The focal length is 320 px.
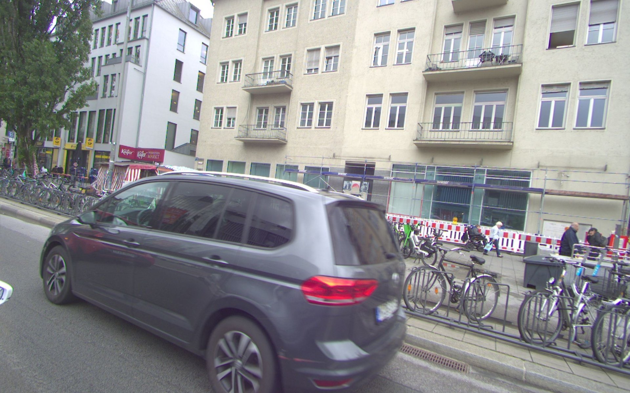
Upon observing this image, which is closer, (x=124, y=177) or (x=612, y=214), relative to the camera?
(x=612, y=214)

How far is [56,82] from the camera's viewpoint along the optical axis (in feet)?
77.4

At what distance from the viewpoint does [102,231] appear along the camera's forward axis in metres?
8.07

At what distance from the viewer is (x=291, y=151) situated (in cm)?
2425

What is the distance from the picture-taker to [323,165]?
22.6 m

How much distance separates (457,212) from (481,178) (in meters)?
2.18

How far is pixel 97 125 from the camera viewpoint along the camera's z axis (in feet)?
115

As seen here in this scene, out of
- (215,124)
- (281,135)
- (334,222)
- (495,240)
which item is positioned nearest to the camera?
(334,222)

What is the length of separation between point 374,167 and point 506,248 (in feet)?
32.9

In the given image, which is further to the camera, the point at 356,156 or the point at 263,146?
the point at 263,146

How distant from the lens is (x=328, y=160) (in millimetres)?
22643

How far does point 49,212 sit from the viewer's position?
1021 centimetres

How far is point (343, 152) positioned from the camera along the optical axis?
2209 centimetres

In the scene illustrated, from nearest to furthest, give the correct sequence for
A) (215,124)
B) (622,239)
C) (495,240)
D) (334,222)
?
1. (334,222)
2. (622,239)
3. (495,240)
4. (215,124)

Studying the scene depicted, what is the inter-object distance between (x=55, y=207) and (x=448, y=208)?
1767 cm

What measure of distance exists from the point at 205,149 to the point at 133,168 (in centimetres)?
1120

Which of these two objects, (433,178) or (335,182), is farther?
(335,182)

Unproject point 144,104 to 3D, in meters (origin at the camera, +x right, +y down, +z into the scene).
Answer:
(-18.13, -10.19, 34.13)

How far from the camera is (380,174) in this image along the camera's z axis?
20.6 meters

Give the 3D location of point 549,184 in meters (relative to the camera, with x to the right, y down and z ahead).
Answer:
(11.67, -1.01, 16.20)

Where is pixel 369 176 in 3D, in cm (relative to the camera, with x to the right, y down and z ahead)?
(329, -170, 1991)

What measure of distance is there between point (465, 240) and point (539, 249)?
3.32 meters

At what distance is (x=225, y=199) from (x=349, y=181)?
882cm
